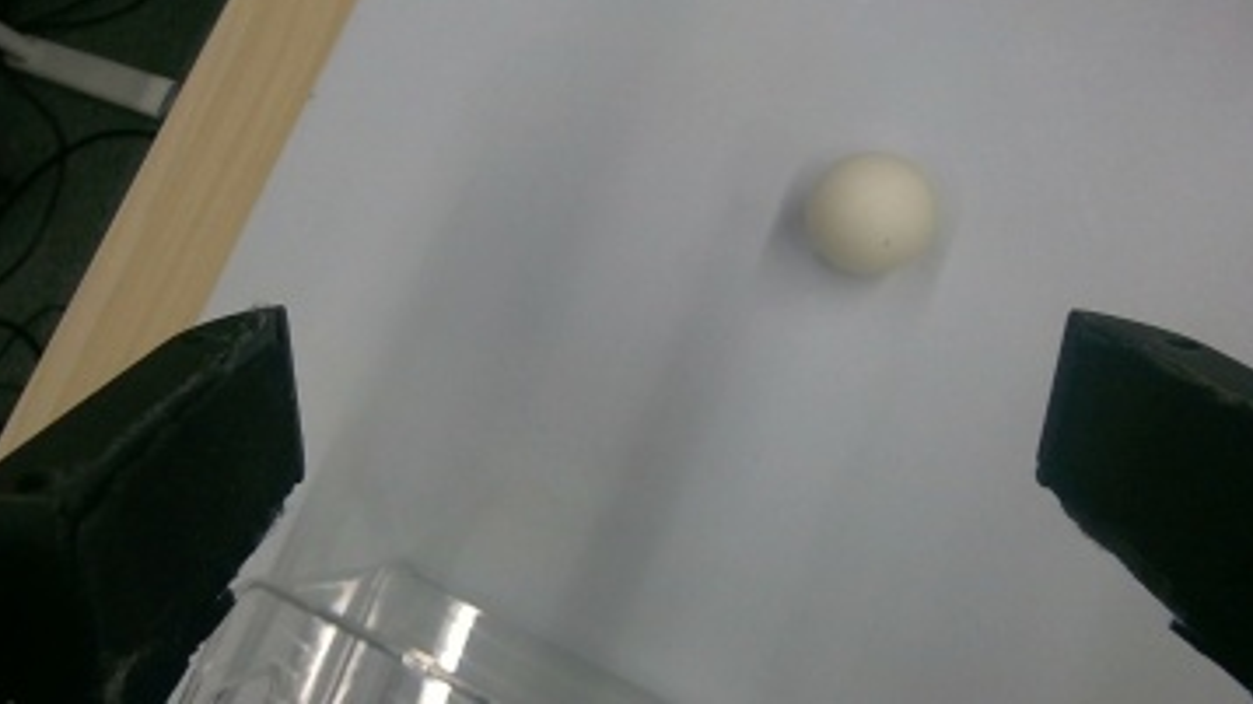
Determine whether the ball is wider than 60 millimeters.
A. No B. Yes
A
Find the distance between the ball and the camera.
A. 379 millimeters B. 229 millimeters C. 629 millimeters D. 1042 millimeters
B
